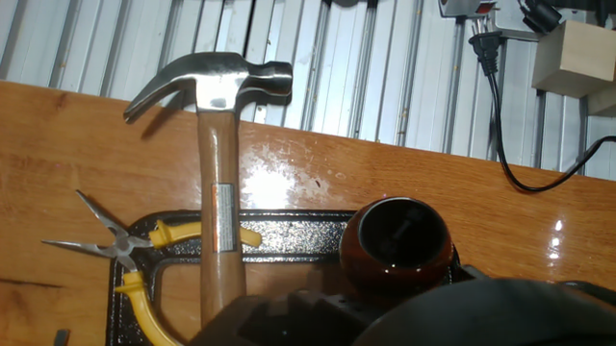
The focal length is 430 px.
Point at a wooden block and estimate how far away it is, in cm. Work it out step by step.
Pixel: (576, 58)
Endpoints: (570, 97), (581, 22)
Span in the image = √((581 - 570)² + (97 - 22)²) = 76 px
Real span ≈ 7.1 cm
Depth = focal length × real span / span in the image = 430 × 7.1 / 76 = 40.2 cm
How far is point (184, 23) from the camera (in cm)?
41.1
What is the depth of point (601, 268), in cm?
41.2
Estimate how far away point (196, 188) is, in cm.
38.6
